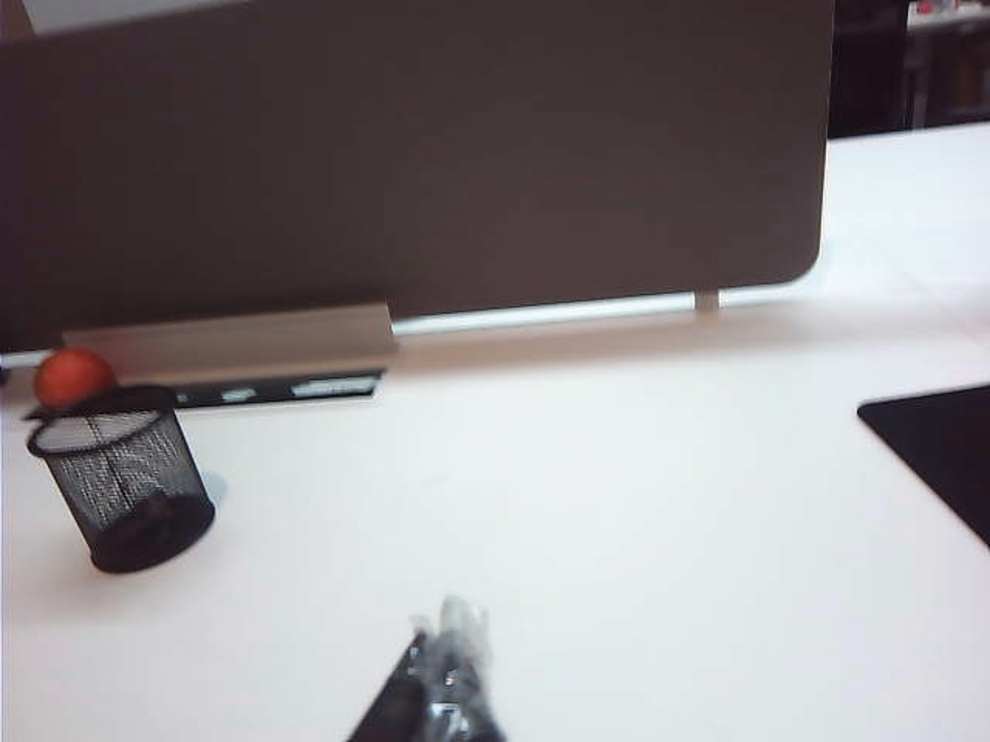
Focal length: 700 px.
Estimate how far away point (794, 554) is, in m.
0.399
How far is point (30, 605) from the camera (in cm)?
45.1
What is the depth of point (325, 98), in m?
0.645
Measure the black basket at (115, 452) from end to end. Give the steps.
Physical size ~ 12.5 cm
Edge pixels: (89, 397), (169, 556)
Size in pixels = sqrt((169 - 89)**2 + (556 - 397)**2) = 178 px
